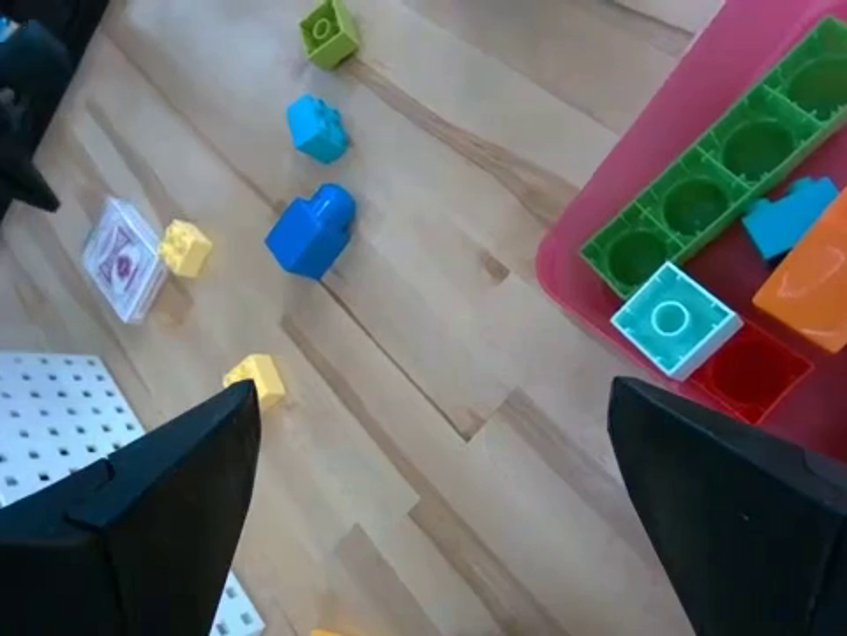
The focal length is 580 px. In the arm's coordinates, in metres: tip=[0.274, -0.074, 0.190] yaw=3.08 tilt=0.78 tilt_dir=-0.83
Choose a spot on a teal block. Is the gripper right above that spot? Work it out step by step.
Teal block: pixel (674, 320)
Spot straight below the gripper: (656, 406)
Error right in the image ≈ 0.020 m
Error up in the image ≈ 0.032 m
Image right, in the arm's axes = (cos(yaw), sin(yaw)) = (cos(3.08), sin(3.08)) = (-0.998, 0.062)
Image up, in the arm's axes = (-sin(yaw), cos(yaw)) = (-0.062, -0.998)
Move = error right · image right + error up · image up = 0.020 · (-0.998, 0.062) + 0.032 · (-0.062, -0.998) = (-0.022, -0.031) m
New position = tip + move = (0.274, -0.074) + (-0.022, -0.031) = (0.252, -0.105) m
Length of the move = √((-0.022)² + (-0.031)²) = 0.038 m
Lined up (within 0.02 m)? 0.038 ≥ 0.02, so no
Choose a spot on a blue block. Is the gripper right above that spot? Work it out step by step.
Blue block: pixel (307, 239)
Spot straight below the gripper: (656, 406)
Error right in the image ≈ -0.184 m
Error up in the image ≈ 0.100 m
Image right, in the arm's axes = (cos(yaw), sin(yaw)) = (cos(3.08), sin(3.08)) = (-0.998, 0.062)
Image up, in the arm's axes = (-sin(yaw), cos(yaw)) = (-0.062, -0.998)
Move = error right · image right + error up · image up = -0.184 · (-0.998, 0.062) + 0.100 · (-0.062, -0.998) = (0.177, -0.111) m
New position = tip + move = (0.274, -0.074) + (0.177, -0.111) = (0.451, -0.185) m
Length of the move = √(0.177² + (-0.111)²) = 0.209 m
Lined up (within 0.02 m)? 0.209 ≥ 0.02, so no
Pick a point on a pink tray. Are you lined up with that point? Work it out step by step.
Pink tray: pixel (757, 27)
Spot straight below the gripper: (656, 406)
Error right in the image ≈ 0.055 m
Error up in the image ≈ 0.172 m
Image right, in the arm's axes = (cos(yaw), sin(yaw)) = (cos(3.08), sin(3.08)) = (-0.998, 0.062)
Image up, in the arm's axes = (-sin(yaw), cos(yaw)) = (-0.062, -0.998)
Move = error right · image right + error up · image up = 0.055 · (-0.998, 0.062) + 0.172 · (-0.062, -0.998) = (-0.066, -0.168) m
New position = tip + move = (0.274, -0.074) + (-0.066, -0.168) = (0.208, -0.242) m
Length of the move = √((-0.066)² + (-0.168)²) = 0.180 m
Lined up (within 0.02 m)? 0.180 ≥ 0.02, so no
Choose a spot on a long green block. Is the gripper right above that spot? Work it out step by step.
Long green block: pixel (840, 64)
Spot straight below the gripper: (656, 406)
Error right in the image ≈ 0.080 m
Error up in the image ≈ 0.129 m
Image right, in the arm's axes = (cos(yaw), sin(yaw)) = (cos(3.08), sin(3.08)) = (-0.998, 0.062)
Image up, in the arm's axes = (-sin(yaw), cos(yaw)) = (-0.062, -0.998)
Move = error right · image right + error up · image up = 0.080 · (-0.998, 0.062) + 0.129 · (-0.062, -0.998) = (-0.088, -0.124) m
New position = tip + move = (0.274, -0.074) + (-0.088, -0.124) = (0.186, -0.198) m
Length of the move = √((-0.088)² + (-0.124)²) = 0.152 m
Lined up (within 0.02 m)? 0.152 ≥ 0.02, so no
